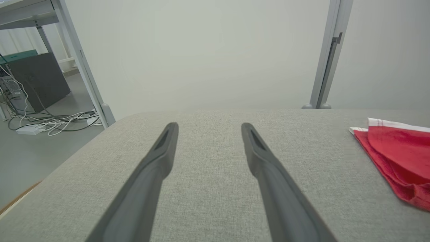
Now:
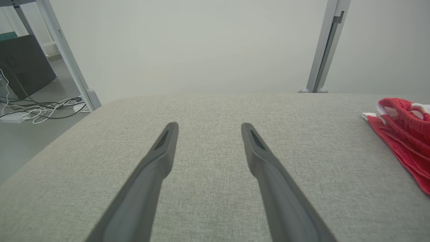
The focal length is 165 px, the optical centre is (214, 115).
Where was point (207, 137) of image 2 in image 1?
[217, 148]
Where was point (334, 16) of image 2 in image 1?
[333, 37]
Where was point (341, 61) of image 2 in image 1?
[342, 77]
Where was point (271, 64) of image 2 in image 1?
[275, 81]
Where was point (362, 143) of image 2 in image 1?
[357, 155]
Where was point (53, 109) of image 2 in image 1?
[67, 121]
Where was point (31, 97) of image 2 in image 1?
[48, 110]
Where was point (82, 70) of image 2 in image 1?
[99, 86]
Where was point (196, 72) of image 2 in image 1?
[204, 88]
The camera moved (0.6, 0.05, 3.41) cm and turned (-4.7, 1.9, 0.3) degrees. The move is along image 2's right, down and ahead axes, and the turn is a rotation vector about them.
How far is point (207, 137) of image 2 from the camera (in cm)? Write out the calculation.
In image 1: (217, 148)
Lens distortion: small
Corrected for the turn = (217, 148) rotated by (4.7, -1.9, -0.3) degrees = (212, 134)
Disparity in x = 212 - 207 = 5 px, too small to triangulate
Depth by eye ≈ 24.6 cm
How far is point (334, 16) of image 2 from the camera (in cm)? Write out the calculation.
In image 1: (333, 37)
Lens distortion: small
Corrected for the turn = (333, 37) rotated by (4.7, -1.9, -0.3) degrees = (329, 21)
Disparity in x = 329 - 334 = -5 px, too small to triangulate
Depth by eye ≈ 50.4 cm
